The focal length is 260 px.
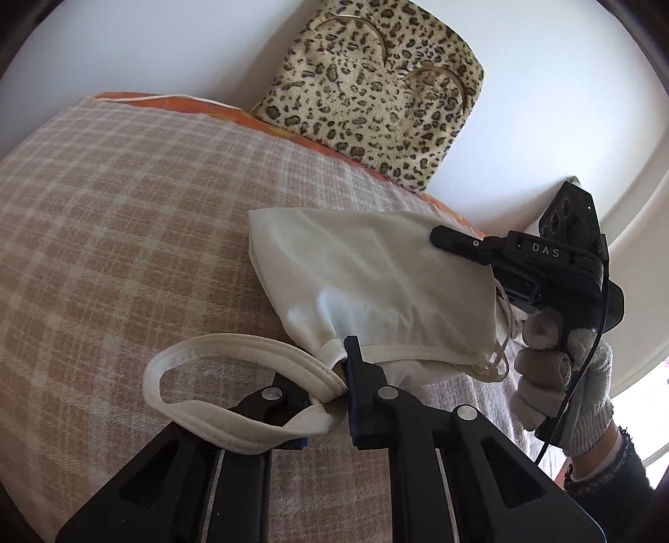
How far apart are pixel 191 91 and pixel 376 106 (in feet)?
1.241

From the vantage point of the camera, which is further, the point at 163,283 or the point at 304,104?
the point at 304,104

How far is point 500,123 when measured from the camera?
1.488ft

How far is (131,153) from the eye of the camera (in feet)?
0.635

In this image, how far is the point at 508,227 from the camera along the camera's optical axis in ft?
2.389

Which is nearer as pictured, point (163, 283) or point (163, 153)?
point (163, 283)

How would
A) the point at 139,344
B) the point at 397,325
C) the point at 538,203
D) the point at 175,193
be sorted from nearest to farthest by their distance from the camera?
1. the point at 139,344
2. the point at 397,325
3. the point at 175,193
4. the point at 538,203

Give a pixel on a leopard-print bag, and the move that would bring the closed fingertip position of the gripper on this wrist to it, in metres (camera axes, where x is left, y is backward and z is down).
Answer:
(376,84), offset (-0.083, -0.225, -0.375)

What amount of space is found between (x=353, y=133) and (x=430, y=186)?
0.987ft

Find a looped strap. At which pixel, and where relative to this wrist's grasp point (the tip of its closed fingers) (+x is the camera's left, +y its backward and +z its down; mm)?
(218,376), offset (62, 5, 20)

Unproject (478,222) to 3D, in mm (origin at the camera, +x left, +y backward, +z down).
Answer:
(-470, -707, -175)

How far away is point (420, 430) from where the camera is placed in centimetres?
6.1

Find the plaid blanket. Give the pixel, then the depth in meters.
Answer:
(126, 234), 0.144 meters

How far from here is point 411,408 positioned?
0.234ft

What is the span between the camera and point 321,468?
12.2 centimetres

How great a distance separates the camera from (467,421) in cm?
6.2

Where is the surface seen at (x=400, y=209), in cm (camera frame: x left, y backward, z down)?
(-11.1, -38.4, -10.7)

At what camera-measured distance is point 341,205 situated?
0.304 m

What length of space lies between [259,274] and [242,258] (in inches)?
1.25

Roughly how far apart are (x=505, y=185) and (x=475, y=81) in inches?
14.74

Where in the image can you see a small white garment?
(376, 284)
